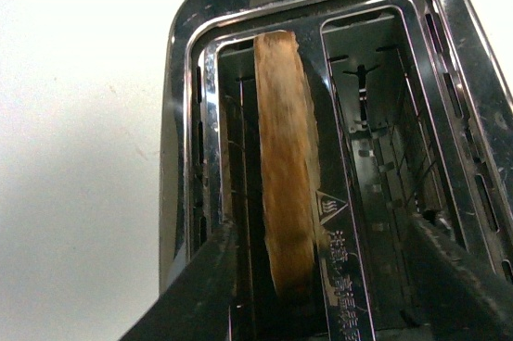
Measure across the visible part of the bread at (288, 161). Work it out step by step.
Physical span ~ 10.3 cm
Edge pixels: (282, 31), (296, 298)
Span in the image = sqrt((296 - 282)**2 + (298 - 31)**2) = 267 px
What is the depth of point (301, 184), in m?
0.127
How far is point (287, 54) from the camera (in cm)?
14.3
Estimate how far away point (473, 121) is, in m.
0.144
